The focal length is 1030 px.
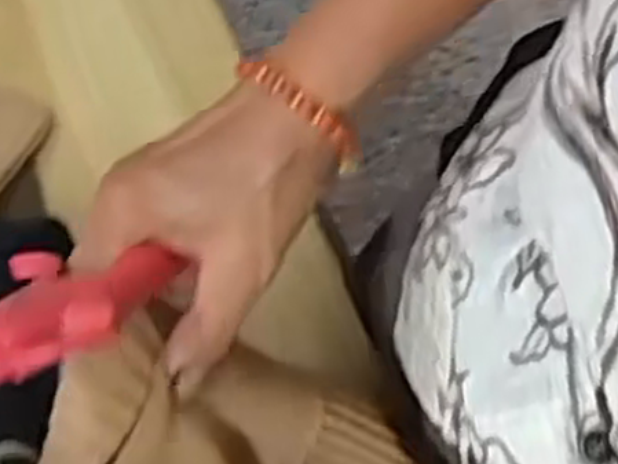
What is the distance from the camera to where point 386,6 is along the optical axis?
389mm

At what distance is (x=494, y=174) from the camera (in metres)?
0.406

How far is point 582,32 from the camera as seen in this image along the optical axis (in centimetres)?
29.7

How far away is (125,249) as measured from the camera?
1.255 ft

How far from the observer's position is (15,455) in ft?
1.469

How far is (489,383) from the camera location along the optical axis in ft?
1.262

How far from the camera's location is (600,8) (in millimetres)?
287

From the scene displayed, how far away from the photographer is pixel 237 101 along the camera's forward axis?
0.394 meters

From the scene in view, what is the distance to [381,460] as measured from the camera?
1.531ft
